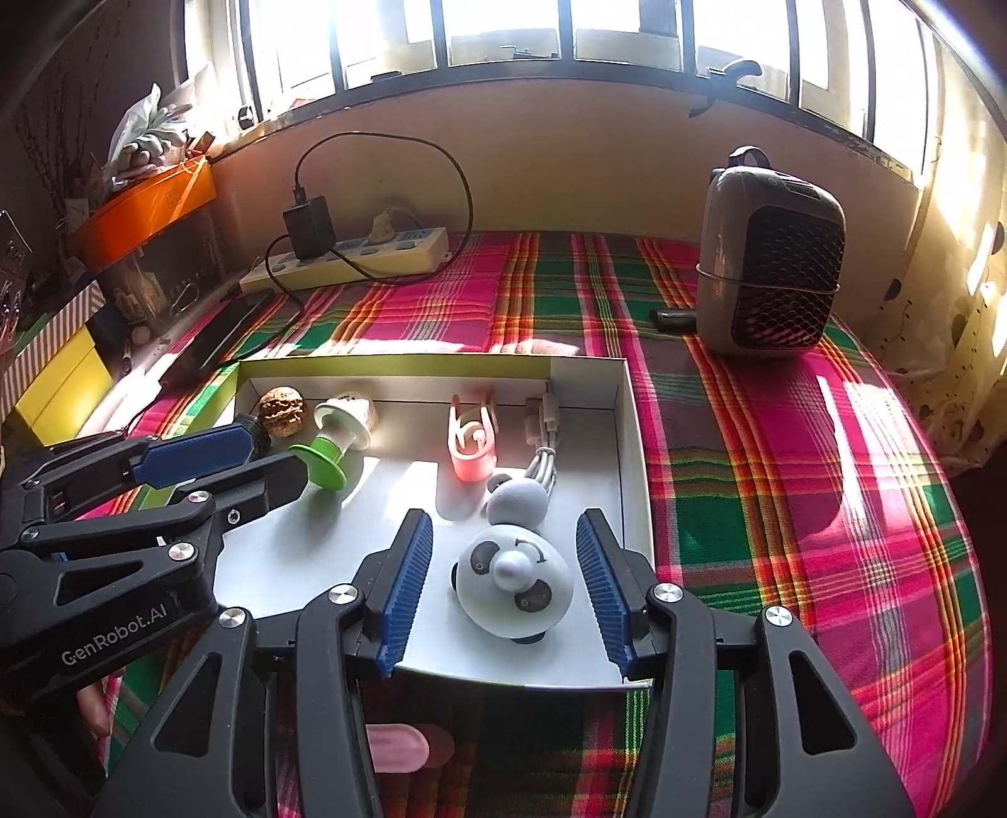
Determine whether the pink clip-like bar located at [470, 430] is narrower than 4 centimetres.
Yes.
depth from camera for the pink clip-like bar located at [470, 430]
Approx. 18.5 centimetres.
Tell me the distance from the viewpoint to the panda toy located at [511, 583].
Approx. 12.6 centimetres.
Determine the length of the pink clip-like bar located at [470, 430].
Approx. 3.6 centimetres.
